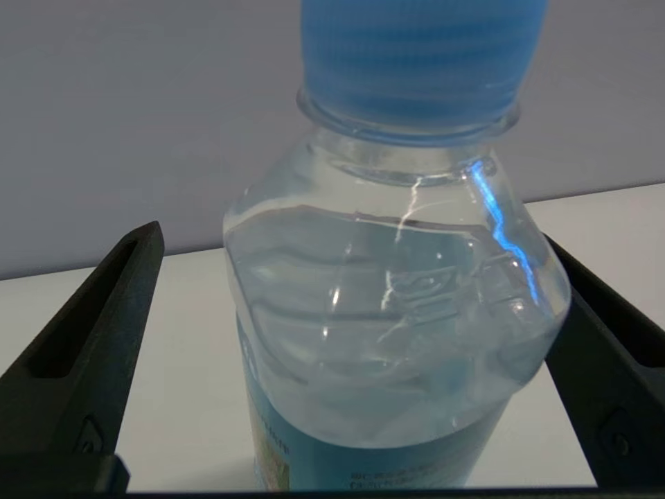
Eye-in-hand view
[request] Not the pixel distance, the real one: how far is the point at x=273, y=66 from the point at x=587, y=242?
[reply] I get 24.9 centimetres.
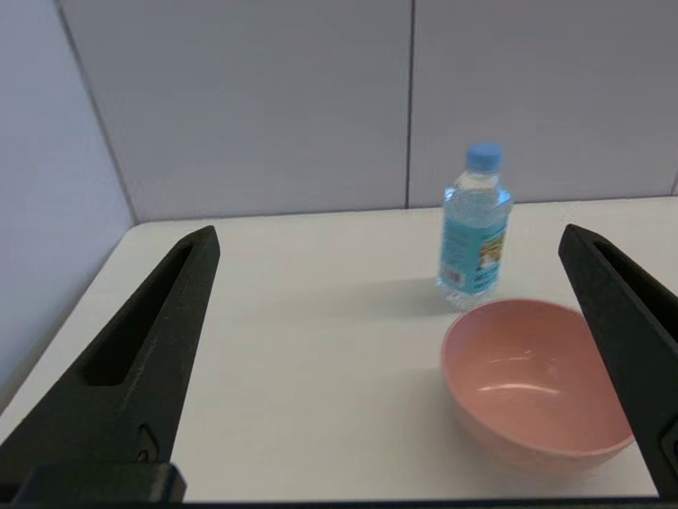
[request] Not the pixel distance, the real one: how far is the point at x=348, y=416 from the point at x=515, y=262?
[reply] I get 29.9 centimetres.
